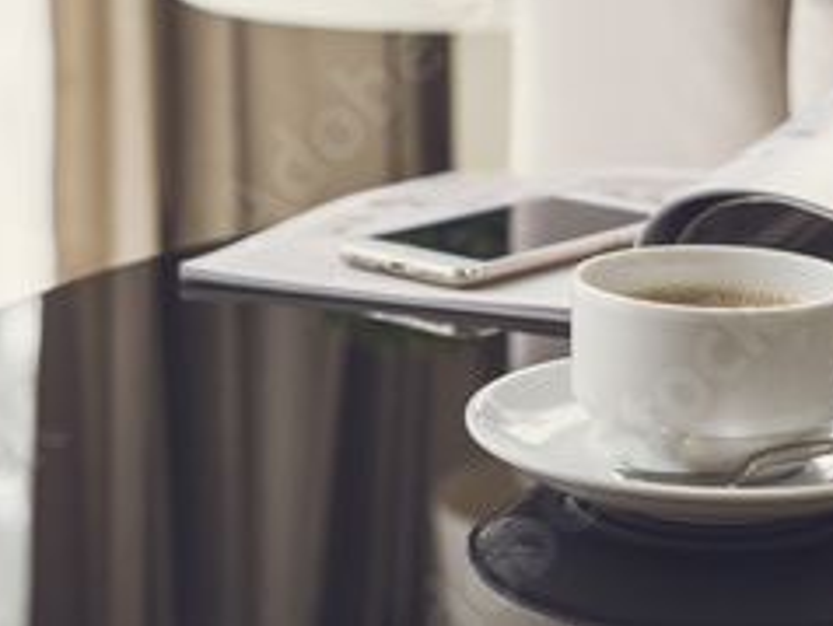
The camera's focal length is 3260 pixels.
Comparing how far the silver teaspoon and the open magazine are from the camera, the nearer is the silver teaspoon.
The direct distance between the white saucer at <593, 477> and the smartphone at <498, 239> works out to 27 cm.
